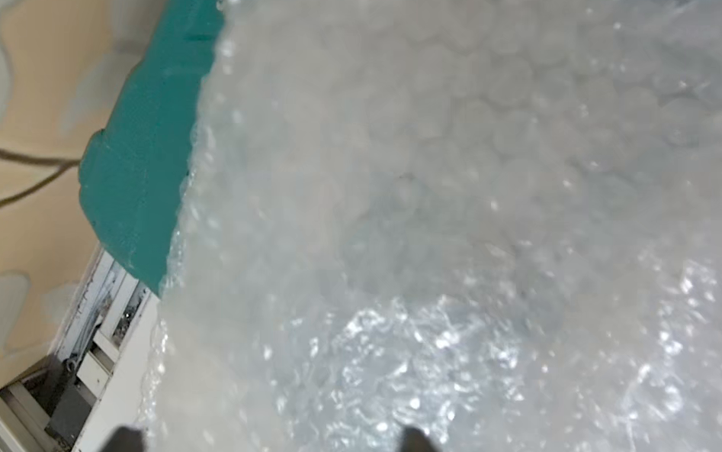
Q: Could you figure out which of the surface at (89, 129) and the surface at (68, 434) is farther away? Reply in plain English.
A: The surface at (68, 434) is further away.
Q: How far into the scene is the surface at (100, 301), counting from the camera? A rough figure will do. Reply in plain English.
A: Looks like 13 inches.
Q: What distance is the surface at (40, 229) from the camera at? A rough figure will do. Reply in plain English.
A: Somewhere near 10 inches.
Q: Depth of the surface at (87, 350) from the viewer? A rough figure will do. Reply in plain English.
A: Close to 13 inches.
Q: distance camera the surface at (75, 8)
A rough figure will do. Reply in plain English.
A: Depth: 8 inches.
